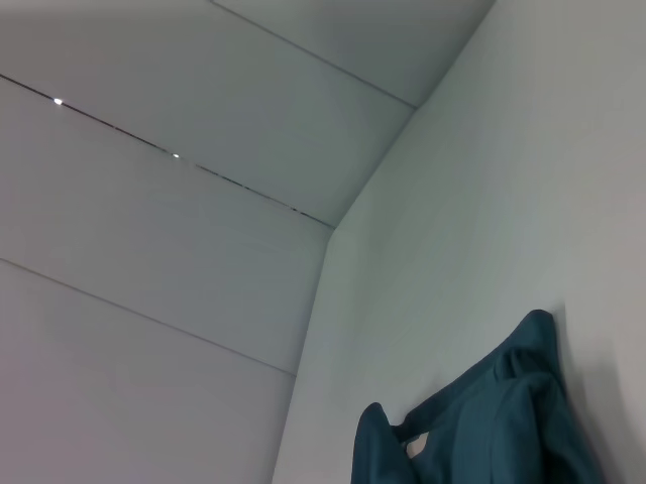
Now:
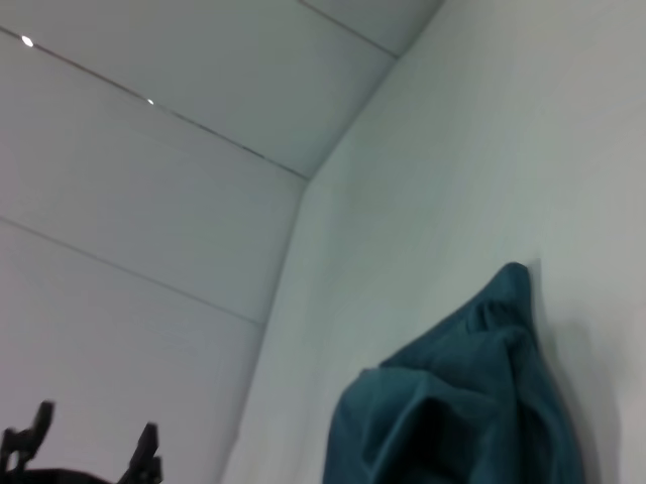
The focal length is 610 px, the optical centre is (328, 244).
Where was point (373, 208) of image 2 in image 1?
[398, 256]
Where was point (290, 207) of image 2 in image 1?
[315, 255]
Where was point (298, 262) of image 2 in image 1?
[325, 310]
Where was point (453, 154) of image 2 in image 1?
[474, 203]
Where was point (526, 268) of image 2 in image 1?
[551, 315]
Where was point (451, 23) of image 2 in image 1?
[468, 77]
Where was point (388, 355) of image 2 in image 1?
[417, 403]
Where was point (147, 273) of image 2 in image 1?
[178, 325]
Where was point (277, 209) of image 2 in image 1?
[303, 258]
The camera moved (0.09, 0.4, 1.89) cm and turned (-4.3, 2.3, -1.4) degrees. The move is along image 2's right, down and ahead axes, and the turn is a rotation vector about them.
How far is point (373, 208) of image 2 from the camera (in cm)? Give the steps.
Same point in image 1: (398, 256)
Lens distortion: small
With the camera's turn undone = (398, 256) rotated by (4.3, -2.3, 1.4) degrees = (374, 212)
Shift in y = 212 - 208 = 4 px, too small to triangulate
Depth ≈ 85.6 cm
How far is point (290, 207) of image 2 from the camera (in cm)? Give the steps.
Same point in image 1: (315, 255)
Lens distortion: small
With the camera's turn undone = (315, 255) rotated by (4.3, -2.3, 1.4) degrees = (291, 209)
Shift in y = 209 - 207 = 2 px, too small to triangulate
Depth ≈ 132.8 cm
